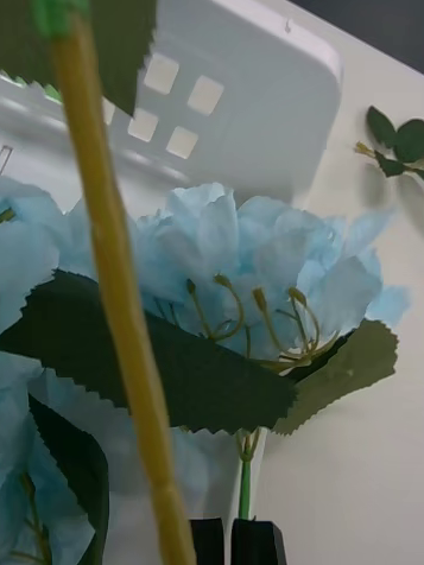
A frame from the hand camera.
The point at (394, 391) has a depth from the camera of 327 mm.
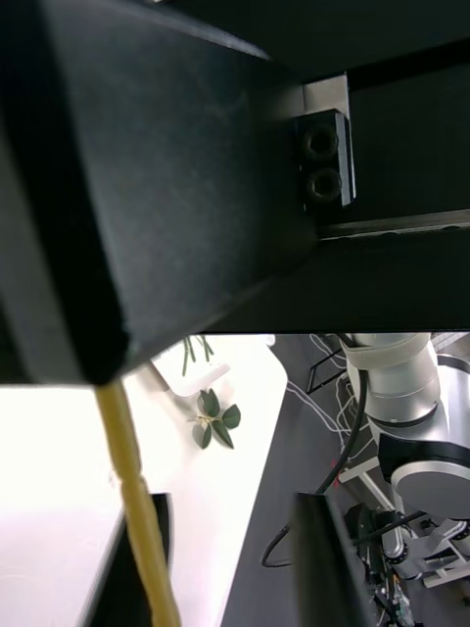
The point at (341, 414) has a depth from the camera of 3407 mm.
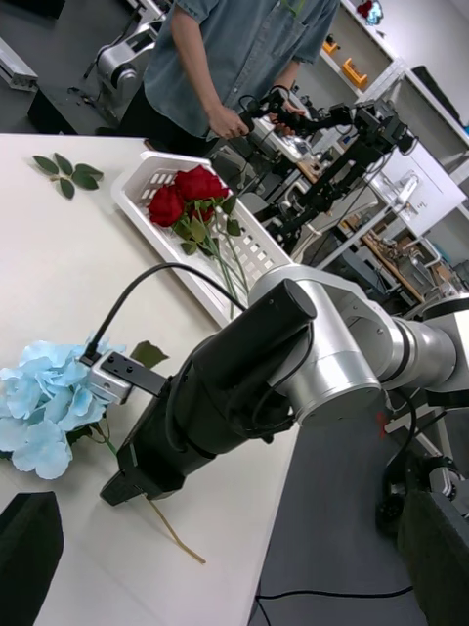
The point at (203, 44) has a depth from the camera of 1035 mm.
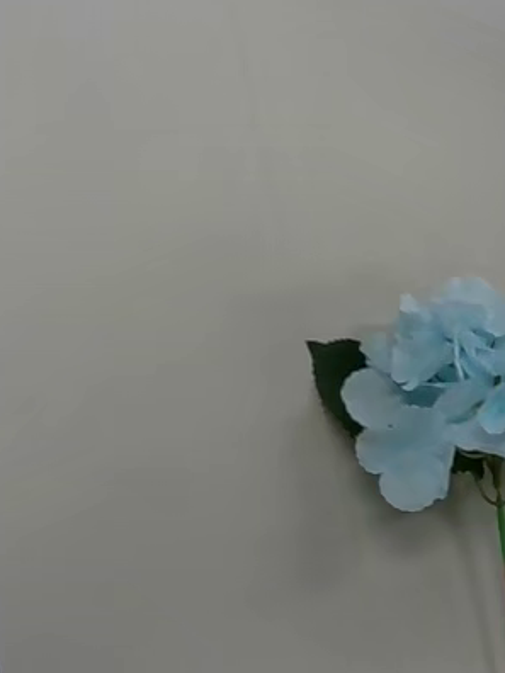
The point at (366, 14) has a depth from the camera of 463 mm.
